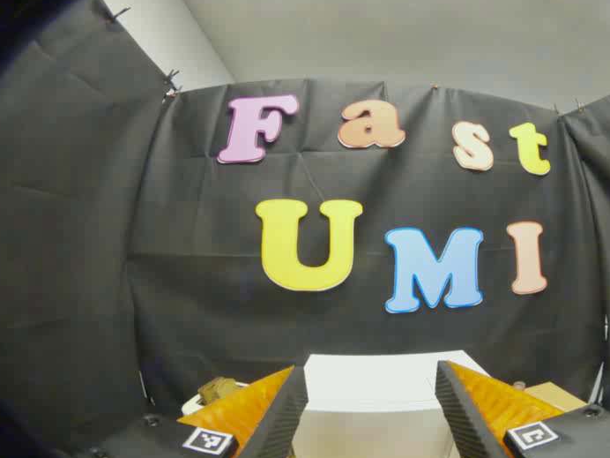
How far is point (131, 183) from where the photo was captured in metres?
0.92

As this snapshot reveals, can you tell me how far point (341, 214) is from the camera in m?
0.95

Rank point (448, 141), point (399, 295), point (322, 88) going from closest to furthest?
1. point (399, 295)
2. point (448, 141)
3. point (322, 88)

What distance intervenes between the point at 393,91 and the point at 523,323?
1255 mm

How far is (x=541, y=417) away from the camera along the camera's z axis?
5.2 cm

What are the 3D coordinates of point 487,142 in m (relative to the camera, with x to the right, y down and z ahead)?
(0.757, -0.442, 0.974)

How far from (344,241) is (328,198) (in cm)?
18.2

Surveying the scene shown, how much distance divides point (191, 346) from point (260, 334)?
265 mm

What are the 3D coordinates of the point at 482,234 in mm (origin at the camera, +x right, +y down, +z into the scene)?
(646, 17, 884)

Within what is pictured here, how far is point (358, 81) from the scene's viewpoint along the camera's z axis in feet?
3.73

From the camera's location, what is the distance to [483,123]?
39.58 inches

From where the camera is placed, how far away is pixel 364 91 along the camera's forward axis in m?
1.11

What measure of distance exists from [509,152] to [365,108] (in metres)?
0.68

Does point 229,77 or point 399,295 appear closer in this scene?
point 399,295

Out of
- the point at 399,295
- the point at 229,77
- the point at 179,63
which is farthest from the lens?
the point at 229,77

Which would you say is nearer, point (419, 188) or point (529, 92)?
point (419, 188)

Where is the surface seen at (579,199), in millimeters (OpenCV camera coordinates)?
(1175, -171, 785)

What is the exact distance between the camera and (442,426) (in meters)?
0.36

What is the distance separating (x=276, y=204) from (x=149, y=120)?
29.55 inches

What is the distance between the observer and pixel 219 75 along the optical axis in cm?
215.4

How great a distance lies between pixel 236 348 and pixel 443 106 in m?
1.38

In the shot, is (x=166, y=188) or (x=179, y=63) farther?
(x=179, y=63)

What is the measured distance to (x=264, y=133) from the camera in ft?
3.49
